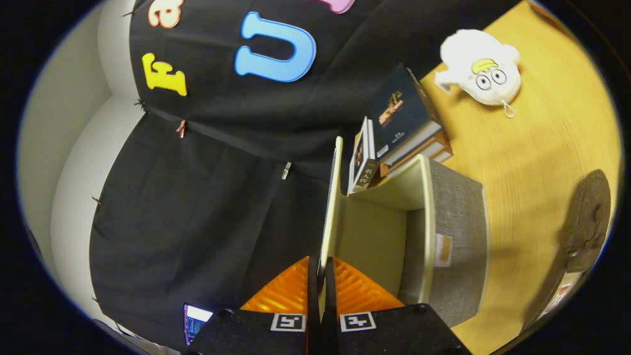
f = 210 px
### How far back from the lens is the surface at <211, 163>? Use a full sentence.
The z-distance from the camera to the surface at <211, 163> is 1.068 m.

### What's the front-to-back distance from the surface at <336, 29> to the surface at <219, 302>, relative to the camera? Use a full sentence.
From the viewpoint, the surface at <219, 302> is farther than the surface at <336, 29> by approximately 0.315 m.

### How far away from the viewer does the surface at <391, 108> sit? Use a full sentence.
The depth of the surface at <391, 108> is 0.432 m.

